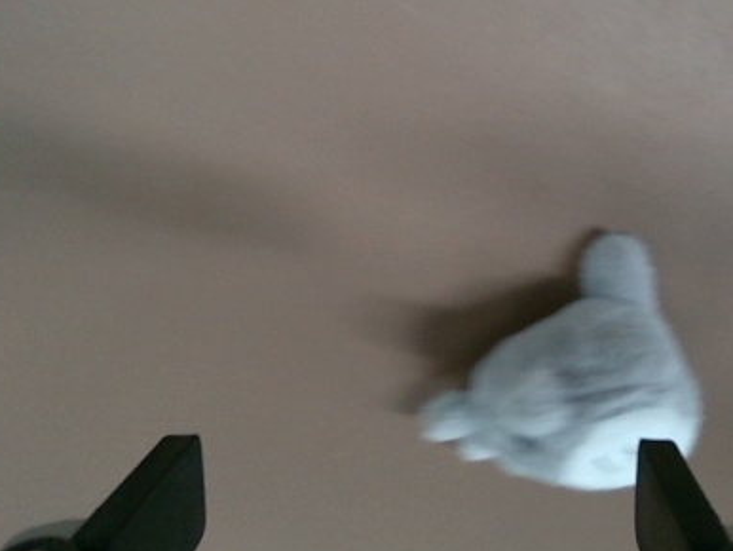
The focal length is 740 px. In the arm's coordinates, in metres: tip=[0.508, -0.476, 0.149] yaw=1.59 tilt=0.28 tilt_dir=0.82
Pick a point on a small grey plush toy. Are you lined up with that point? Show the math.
Small grey plush toy: pixel (559, 403)
Spot straight below the gripper: (367, 255)
Gap right in the image ≈ 0.063 m
Gap up in the image ≈ -0.041 m
Image right, in the arm's axes = (cos(yaw), sin(yaw)) = (cos(1.59), sin(1.59)) = (-0.019, 1.000)
Image up, in the arm's axes = (-sin(yaw), cos(yaw)) = (-1.000, -0.019)
Move = gap right · image right + gap up · image up = 0.063 · (-0.019, 1.000) + (-0.041) · (-1.000, -0.019) = (0.040, 0.064) m
Target = tip + move = (0.508, -0.476) + (0.040, 0.064) = (0.548, -0.412) m
Distance to move = √(0.040² + 0.064²) = 0.075 m
Lined up (within 0.02 m)? 0.075 ≥ 0.02, so no
